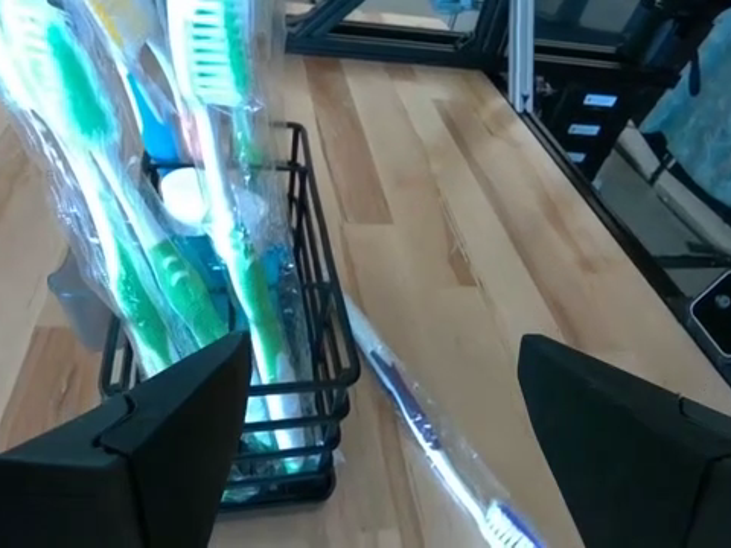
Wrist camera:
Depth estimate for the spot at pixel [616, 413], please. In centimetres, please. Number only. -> 7.6
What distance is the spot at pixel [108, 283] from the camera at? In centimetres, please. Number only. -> 14.0
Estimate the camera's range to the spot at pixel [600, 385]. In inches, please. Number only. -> 3.2
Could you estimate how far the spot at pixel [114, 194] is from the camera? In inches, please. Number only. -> 4.9
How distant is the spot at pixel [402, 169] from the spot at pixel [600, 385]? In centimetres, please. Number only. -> 37.6
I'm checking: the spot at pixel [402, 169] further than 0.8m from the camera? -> no
